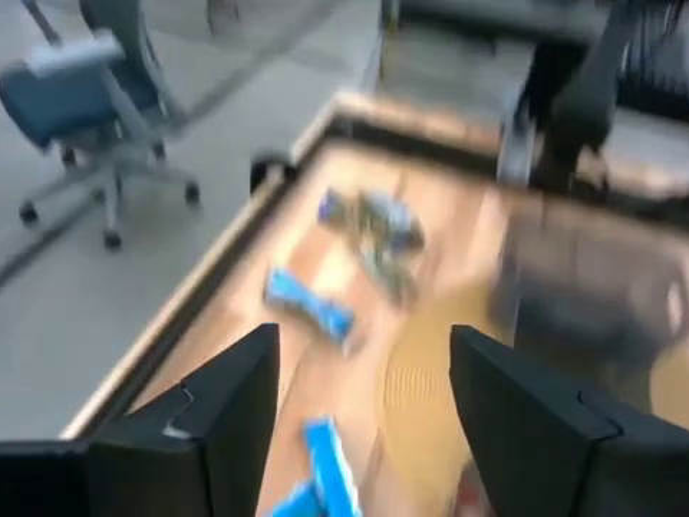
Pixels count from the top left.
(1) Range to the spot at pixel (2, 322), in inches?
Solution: Maybe 56.2 inches.
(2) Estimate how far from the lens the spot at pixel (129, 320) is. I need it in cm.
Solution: Maybe 148.3 centimeters.
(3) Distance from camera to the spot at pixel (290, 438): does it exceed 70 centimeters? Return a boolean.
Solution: False
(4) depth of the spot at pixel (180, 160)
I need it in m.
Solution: Somewhere near 2.114 meters.
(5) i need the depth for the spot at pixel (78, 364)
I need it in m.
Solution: It's 1.355 meters away.
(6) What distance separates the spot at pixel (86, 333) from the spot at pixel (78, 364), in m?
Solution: 0.112 meters
